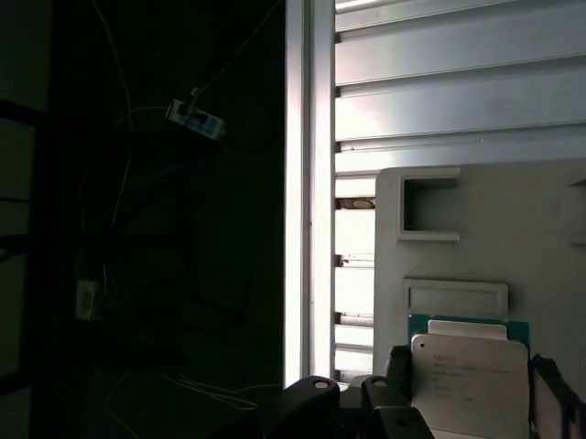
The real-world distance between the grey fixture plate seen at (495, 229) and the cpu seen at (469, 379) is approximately 4 inches.
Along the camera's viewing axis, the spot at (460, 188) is 8 inches out.
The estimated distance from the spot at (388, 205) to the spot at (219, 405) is 44 inches.
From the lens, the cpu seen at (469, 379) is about 6 inches away.
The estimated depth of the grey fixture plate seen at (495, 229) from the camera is 8 inches.
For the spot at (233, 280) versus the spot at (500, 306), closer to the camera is the spot at (500, 306).
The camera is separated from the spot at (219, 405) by 45 inches.
